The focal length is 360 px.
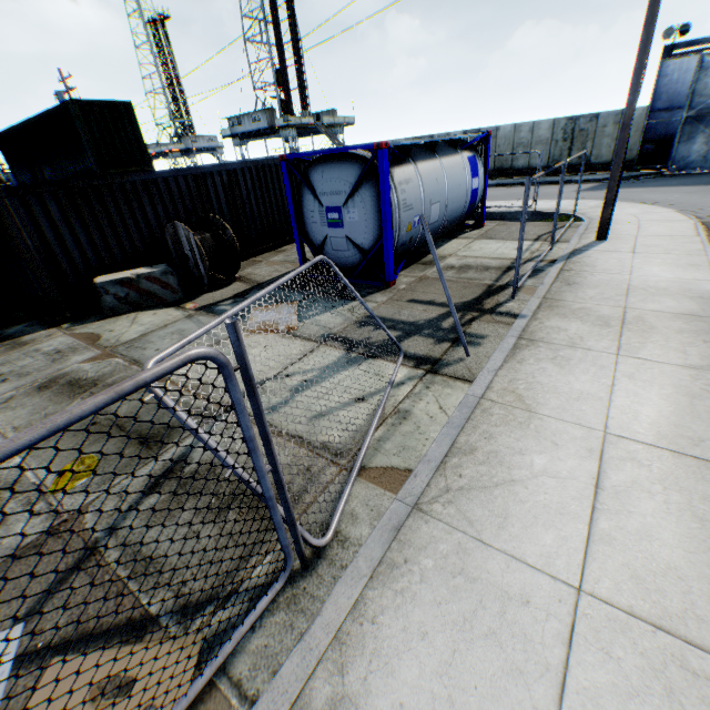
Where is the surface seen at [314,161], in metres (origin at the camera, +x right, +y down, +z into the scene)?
(-0.96, -4.59, 8.41)

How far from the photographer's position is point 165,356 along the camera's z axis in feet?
8.87

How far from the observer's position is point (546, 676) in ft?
7.15

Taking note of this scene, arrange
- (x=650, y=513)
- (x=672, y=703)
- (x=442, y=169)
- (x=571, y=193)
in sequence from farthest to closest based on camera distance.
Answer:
(x=571, y=193) → (x=442, y=169) → (x=650, y=513) → (x=672, y=703)

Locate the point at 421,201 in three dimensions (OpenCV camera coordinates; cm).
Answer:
(165, -385, 889)

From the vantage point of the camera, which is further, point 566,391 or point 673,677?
point 566,391

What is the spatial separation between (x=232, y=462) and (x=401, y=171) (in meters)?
7.75

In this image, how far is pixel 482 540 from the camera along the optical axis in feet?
9.68

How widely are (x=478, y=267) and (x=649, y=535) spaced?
7.29m

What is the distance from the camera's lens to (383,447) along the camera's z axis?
399 cm

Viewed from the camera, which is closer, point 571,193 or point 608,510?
point 608,510

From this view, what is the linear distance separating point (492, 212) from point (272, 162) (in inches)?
374

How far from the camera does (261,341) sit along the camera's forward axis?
22.0 feet

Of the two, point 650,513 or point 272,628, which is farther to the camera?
point 650,513

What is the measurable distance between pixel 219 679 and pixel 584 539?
113 inches

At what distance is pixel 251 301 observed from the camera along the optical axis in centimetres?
370

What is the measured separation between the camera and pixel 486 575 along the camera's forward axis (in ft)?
8.91

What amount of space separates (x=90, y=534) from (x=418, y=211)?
869cm

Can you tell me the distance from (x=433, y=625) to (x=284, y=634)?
41.4 inches

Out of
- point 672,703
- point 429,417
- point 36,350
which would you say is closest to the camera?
point 672,703

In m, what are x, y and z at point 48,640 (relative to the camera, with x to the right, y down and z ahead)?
(-2.28, 2.12, 2.64)

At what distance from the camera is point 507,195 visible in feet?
66.8

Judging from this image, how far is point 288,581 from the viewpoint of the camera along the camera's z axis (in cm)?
283
